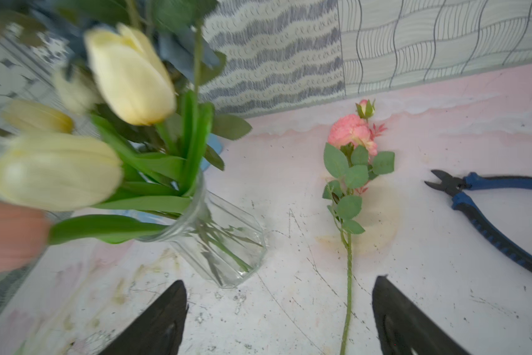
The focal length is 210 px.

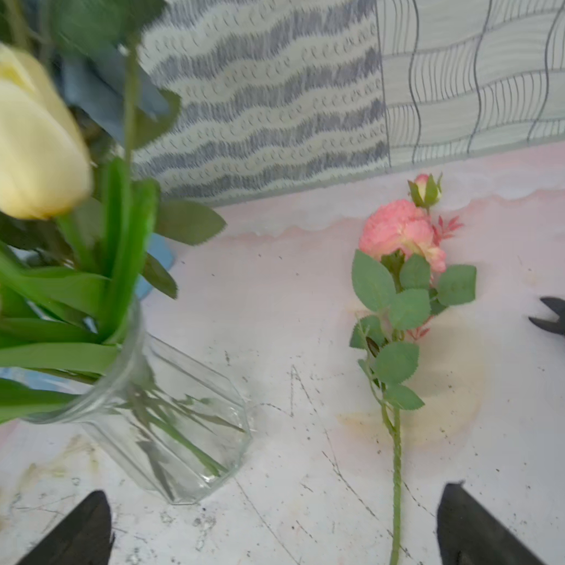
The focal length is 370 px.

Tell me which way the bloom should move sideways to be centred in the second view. right
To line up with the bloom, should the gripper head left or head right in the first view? left
